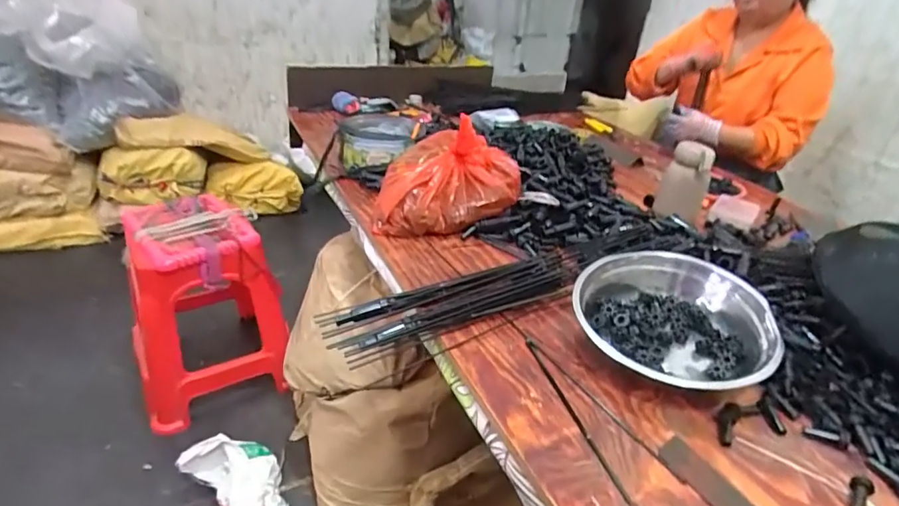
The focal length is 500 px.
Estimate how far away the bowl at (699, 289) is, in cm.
59.7
